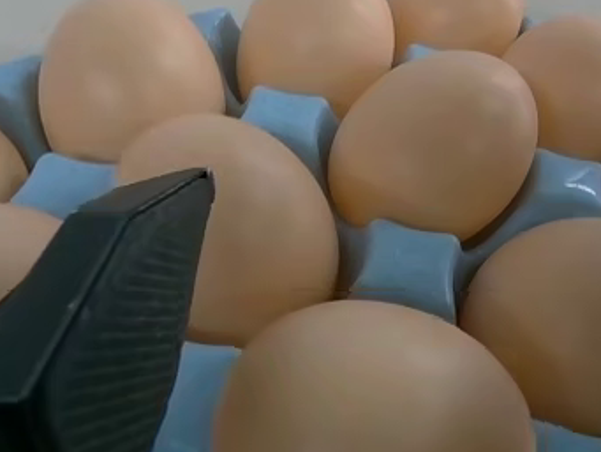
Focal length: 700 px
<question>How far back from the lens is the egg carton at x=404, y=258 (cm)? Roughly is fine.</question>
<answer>Around 13 cm.</answer>
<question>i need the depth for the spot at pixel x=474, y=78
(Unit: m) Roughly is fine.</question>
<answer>The depth is 0.15 m.</answer>
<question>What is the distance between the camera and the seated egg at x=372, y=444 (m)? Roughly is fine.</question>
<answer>It's 0.09 m away.</answer>
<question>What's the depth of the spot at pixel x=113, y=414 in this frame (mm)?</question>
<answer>The depth is 73 mm.</answer>
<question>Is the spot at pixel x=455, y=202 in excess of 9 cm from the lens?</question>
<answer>Yes</answer>
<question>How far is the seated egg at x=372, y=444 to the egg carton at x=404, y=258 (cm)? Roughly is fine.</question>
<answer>5 cm or so.</answer>
